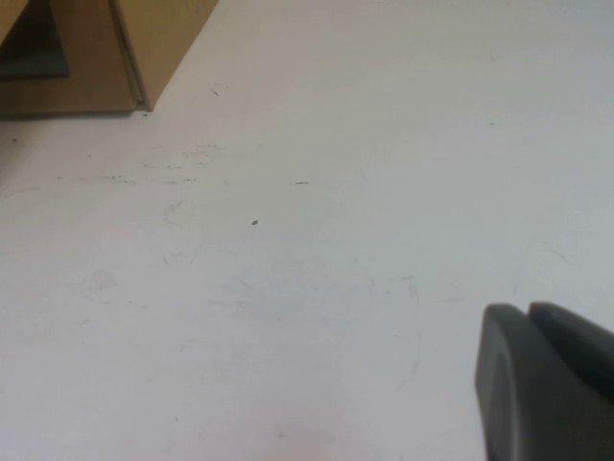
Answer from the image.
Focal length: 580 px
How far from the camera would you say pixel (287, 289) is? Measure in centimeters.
26.4
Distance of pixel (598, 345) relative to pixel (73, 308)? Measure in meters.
0.227
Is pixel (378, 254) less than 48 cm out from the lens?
Yes
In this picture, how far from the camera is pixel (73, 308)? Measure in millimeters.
264
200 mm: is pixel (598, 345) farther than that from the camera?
No
